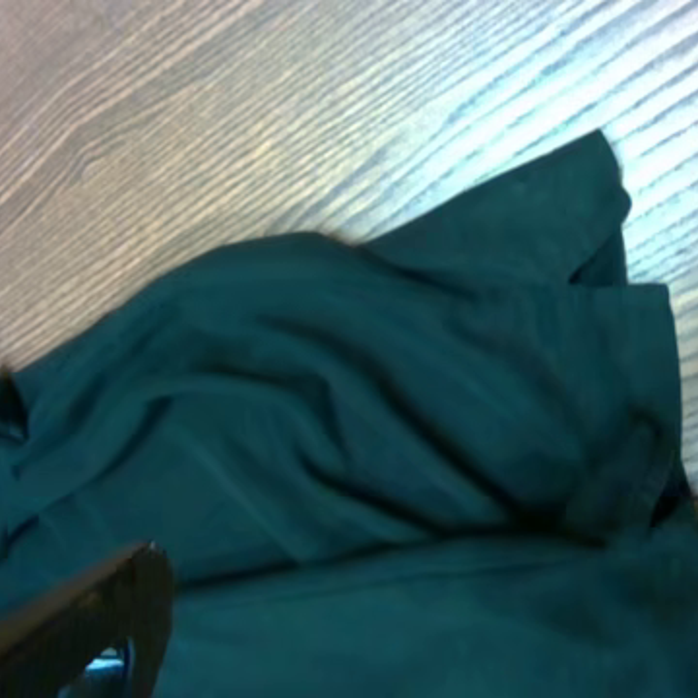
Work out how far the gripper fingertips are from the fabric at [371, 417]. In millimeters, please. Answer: 207 millimetres
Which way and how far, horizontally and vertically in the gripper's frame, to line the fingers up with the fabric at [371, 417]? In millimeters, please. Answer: left by 32 millimetres, down by 84 millimetres
